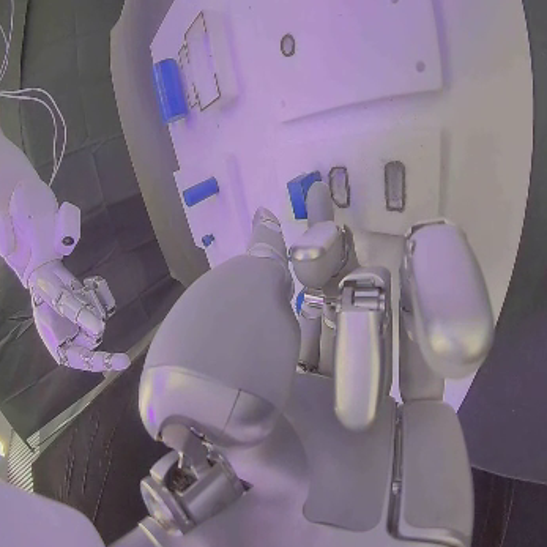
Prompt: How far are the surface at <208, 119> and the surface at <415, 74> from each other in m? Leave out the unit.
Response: 0.200

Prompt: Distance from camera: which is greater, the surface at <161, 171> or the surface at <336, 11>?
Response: surface at <161, 171>

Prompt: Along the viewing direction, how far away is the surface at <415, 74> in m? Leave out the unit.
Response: 0.071

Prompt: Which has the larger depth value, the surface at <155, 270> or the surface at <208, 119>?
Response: surface at <155, 270>

